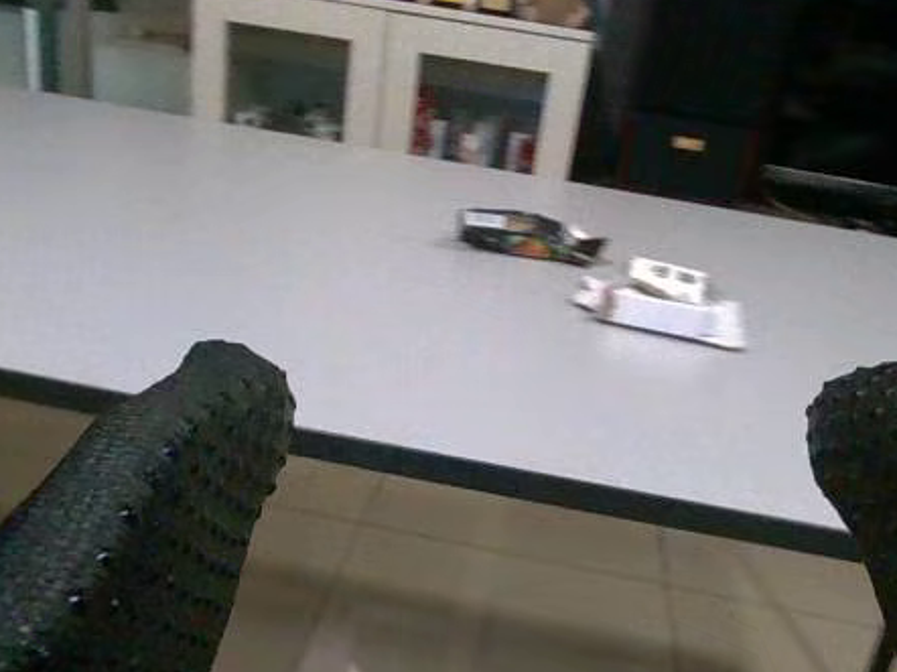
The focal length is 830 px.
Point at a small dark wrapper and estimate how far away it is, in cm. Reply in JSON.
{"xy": [502, 230], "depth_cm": 68.0}
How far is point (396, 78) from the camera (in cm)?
148.7
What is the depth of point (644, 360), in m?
0.507
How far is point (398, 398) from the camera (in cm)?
40.7
